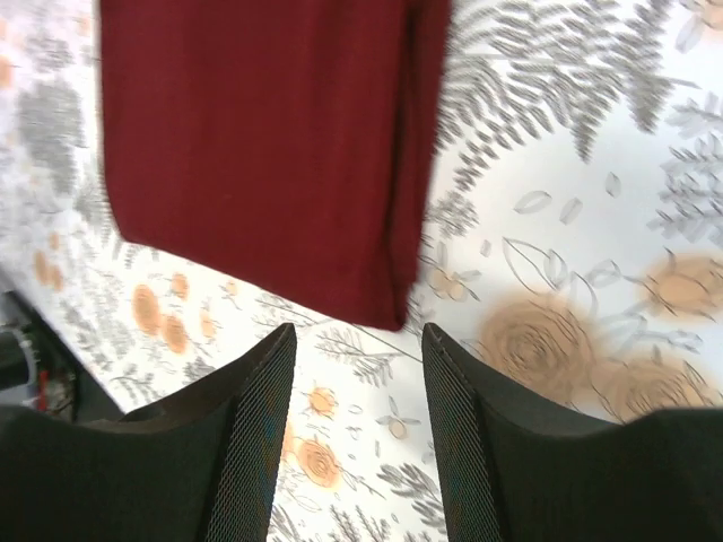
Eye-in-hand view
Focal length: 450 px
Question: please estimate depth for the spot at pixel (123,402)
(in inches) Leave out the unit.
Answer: 15.2

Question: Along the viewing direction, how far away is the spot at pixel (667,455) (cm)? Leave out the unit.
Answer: 3.4

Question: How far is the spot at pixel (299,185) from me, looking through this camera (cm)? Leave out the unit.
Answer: 21.1

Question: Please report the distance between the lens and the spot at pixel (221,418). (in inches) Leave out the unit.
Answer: 2.9

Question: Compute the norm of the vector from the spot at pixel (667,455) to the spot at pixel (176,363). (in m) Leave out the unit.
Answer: 0.334

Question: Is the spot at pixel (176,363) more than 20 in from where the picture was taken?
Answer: no

